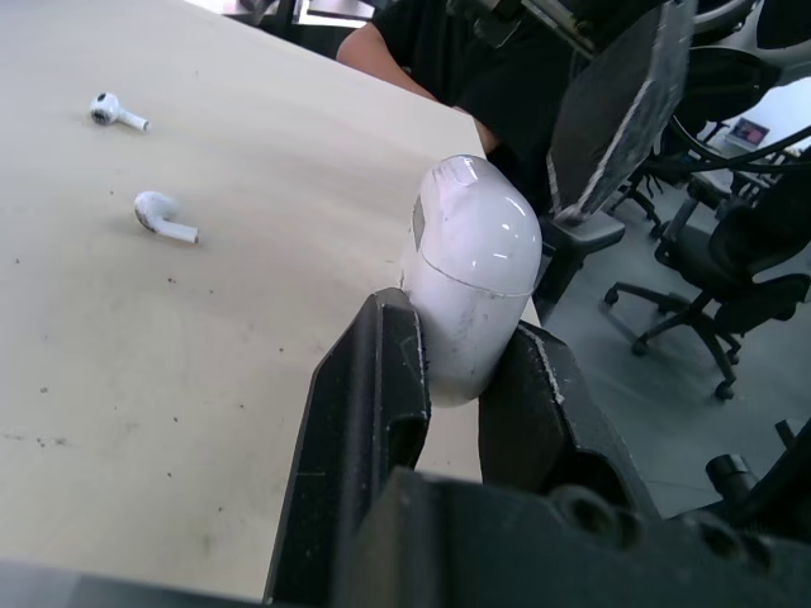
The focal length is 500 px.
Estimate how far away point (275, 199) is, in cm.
27.4
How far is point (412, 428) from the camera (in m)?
0.06
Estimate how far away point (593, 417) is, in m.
0.07
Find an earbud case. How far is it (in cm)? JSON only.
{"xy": [468, 317], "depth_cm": 7.5}
